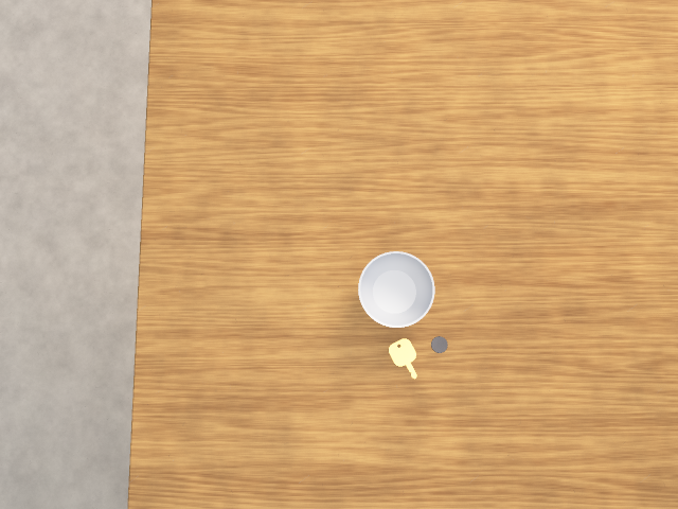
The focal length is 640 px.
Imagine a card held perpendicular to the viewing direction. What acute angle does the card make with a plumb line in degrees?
81
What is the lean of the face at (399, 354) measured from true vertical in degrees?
90
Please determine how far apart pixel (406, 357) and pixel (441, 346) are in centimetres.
4
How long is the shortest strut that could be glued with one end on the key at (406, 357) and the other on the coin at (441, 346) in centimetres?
2
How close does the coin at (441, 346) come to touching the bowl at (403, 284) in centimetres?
4
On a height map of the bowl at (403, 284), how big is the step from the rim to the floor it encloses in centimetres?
3
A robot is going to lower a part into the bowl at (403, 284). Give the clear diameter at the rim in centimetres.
8
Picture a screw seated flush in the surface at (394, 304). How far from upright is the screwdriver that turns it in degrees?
0
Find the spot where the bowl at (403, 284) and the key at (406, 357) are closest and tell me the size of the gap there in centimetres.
2
